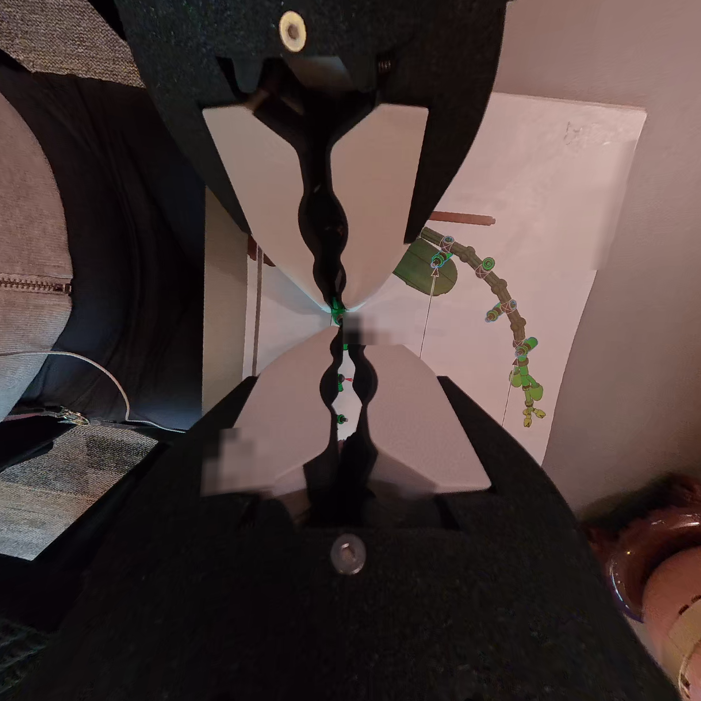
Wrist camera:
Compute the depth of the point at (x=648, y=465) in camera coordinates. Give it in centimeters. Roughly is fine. 17 cm
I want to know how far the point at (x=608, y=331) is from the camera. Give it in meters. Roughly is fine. 0.15 m
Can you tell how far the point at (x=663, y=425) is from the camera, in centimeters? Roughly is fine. 16 cm
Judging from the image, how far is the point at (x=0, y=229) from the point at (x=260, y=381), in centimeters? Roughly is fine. 21 cm
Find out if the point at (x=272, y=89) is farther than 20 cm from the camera no
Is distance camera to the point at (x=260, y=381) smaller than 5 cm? no
